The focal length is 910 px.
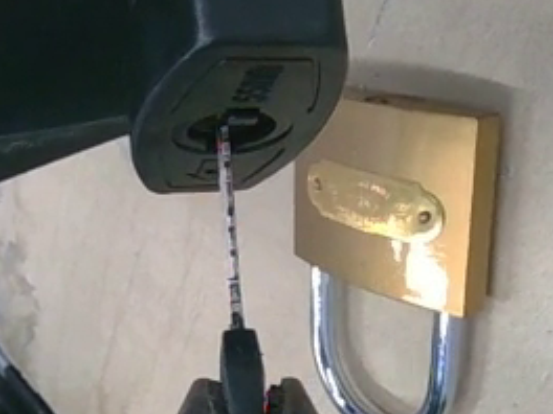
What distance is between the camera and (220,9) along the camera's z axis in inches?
4.48

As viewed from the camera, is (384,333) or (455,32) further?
(384,333)

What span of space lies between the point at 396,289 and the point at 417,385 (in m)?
0.039

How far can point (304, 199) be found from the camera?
26.4 centimetres

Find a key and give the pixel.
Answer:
[231,237]

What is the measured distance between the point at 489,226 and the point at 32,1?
11.7 centimetres

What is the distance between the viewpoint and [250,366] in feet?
0.423

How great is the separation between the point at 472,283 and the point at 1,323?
14.81 inches

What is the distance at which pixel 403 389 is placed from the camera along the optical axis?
264 mm

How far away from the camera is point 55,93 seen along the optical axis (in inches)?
6.75

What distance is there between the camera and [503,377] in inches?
9.21

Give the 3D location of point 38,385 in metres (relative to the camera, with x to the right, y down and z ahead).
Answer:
(-0.135, 0.101, 0.505)

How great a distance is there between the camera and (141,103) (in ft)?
0.405

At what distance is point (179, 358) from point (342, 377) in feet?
0.363

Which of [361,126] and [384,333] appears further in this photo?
[384,333]

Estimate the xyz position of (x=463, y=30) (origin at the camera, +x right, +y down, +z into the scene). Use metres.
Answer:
(0.046, -0.043, 0.228)

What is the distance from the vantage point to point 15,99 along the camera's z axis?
17.2 centimetres

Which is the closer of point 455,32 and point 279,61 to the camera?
point 279,61

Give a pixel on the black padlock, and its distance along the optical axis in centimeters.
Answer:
(237, 59), 11.5 centimeters
